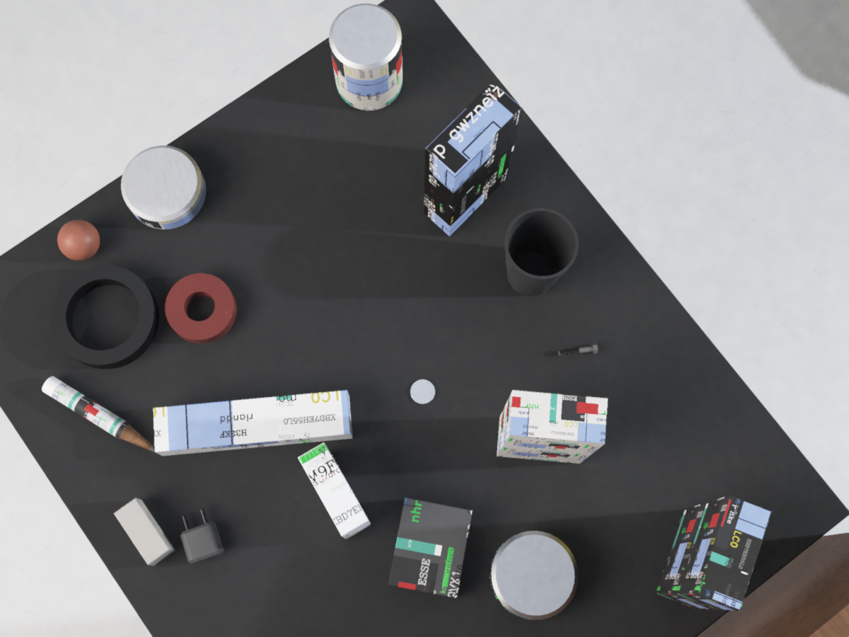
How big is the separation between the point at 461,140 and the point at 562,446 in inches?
11.74

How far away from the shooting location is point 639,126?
7.322 ft

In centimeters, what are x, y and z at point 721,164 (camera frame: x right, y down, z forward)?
(56.9, -29.5, 221.5)

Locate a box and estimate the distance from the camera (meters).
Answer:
[334, 491], 1.105 meters

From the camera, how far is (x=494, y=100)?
3.524 feet

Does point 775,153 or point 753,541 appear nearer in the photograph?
point 753,541

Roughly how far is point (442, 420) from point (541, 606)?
0.695ft

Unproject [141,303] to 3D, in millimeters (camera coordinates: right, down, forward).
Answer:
(-294, -15, 1196)

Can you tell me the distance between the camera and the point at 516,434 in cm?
102.4

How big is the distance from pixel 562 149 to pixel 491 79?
3.143ft

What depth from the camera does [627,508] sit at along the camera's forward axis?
117.5 cm

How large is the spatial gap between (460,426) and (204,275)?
310 millimetres

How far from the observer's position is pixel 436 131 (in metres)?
1.268

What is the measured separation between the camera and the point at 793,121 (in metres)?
2.236

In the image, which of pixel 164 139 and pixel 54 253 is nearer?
pixel 54 253

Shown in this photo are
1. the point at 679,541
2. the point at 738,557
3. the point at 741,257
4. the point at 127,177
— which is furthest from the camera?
the point at 741,257

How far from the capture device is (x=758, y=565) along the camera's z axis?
1.163 m

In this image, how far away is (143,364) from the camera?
1.206 metres
